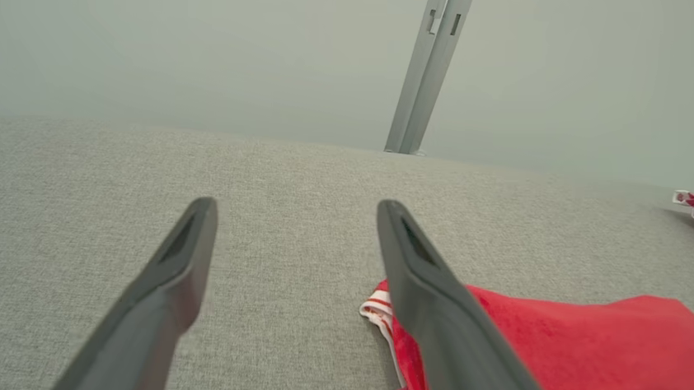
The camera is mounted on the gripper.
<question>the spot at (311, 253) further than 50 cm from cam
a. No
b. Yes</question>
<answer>a</answer>
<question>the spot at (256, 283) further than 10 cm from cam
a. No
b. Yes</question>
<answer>b</answer>
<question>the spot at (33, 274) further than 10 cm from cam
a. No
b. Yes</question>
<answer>b</answer>
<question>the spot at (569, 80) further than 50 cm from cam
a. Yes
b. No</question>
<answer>a</answer>
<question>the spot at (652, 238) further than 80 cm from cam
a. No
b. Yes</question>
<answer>a</answer>
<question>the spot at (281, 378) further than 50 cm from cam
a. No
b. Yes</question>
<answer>a</answer>
